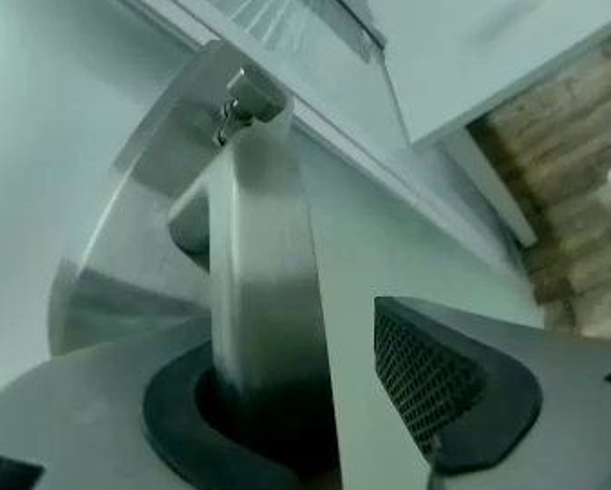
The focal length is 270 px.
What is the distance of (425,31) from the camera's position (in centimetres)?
43.1

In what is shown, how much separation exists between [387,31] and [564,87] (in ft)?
3.03

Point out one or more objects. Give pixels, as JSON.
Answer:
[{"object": "handle", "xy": [264, 248]}]

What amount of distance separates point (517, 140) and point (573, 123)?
0.797 feet

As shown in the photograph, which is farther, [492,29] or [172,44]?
[492,29]

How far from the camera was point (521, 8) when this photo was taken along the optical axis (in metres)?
0.25

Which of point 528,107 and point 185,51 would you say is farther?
point 528,107

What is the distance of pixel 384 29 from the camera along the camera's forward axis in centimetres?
56.6

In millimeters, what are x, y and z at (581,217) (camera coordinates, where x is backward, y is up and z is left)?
(-658, 25, -900)

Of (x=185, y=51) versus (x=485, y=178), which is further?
(x=485, y=178)

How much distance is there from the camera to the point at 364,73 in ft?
1.31

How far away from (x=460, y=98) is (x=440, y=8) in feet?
1.07

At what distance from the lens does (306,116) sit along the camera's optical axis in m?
0.20

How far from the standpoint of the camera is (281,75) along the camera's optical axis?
0.20 metres

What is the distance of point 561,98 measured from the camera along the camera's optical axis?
2.460 feet

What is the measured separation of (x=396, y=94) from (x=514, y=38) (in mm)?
232

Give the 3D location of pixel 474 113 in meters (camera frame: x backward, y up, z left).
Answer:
(-0.316, 0.179, -0.245)

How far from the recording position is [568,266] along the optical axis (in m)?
0.67
